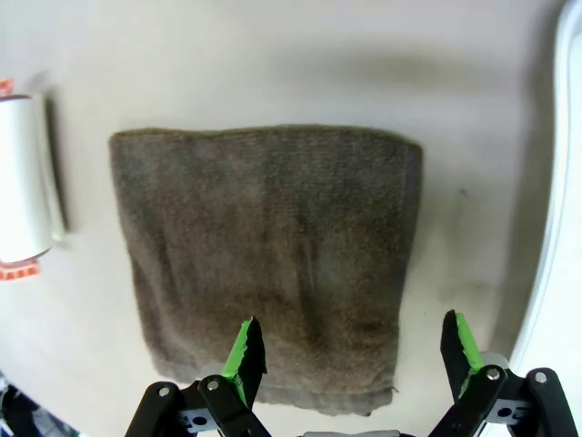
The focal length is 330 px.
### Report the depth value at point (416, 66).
I'd estimate 4.7 inches.

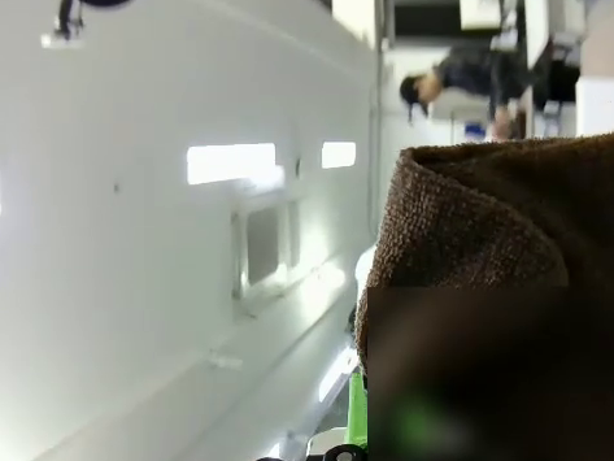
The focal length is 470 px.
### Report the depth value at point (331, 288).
I'd estimate 171.2 inches.

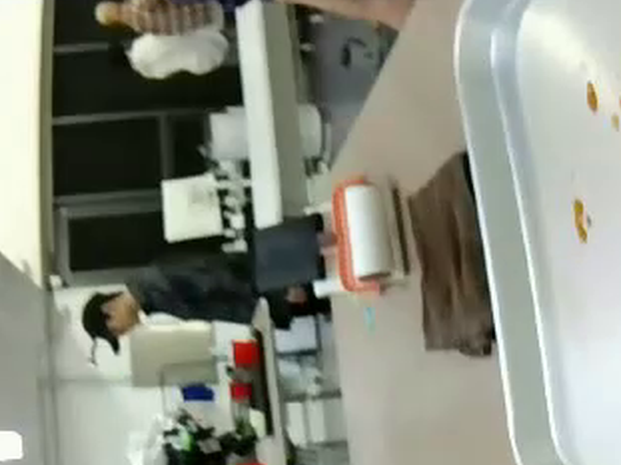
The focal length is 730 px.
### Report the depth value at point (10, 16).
I'd estimate 218.0 inches.

